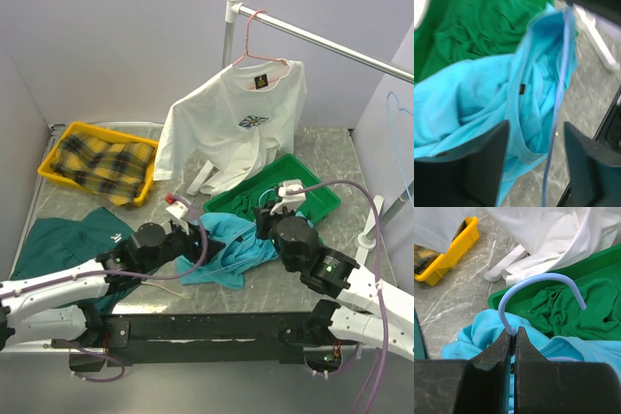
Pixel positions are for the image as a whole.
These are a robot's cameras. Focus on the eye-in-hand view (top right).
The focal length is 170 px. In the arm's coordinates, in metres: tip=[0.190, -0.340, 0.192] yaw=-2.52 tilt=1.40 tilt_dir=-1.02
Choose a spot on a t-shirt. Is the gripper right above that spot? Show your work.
T-shirt: pixel (471, 99)
Spot straight below the gripper: (513, 147)
Gap right in the image ≈ -0.064 m
Gap up in the image ≈ 0.063 m
Image right, in the arm's axes = (cos(yaw), sin(yaw)) = (cos(-2.52), sin(-2.52)) = (-0.813, -0.582)
Image up, in the arm's axes = (-sin(yaw), cos(yaw)) = (0.582, -0.813)
Move = gap right × image right + gap up × image up = -0.064 × (-0.813, -0.582) + 0.063 × (0.582, -0.813) = (0.089, -0.014) m
Target = tip + move = (0.190, -0.340) + (0.089, -0.014) = (0.279, -0.354) m
Distance to move = √(0.089² + (-0.014)²) = 0.090 m
Lined up (within 0.02 m)? 0.090 ≥ 0.02, so no
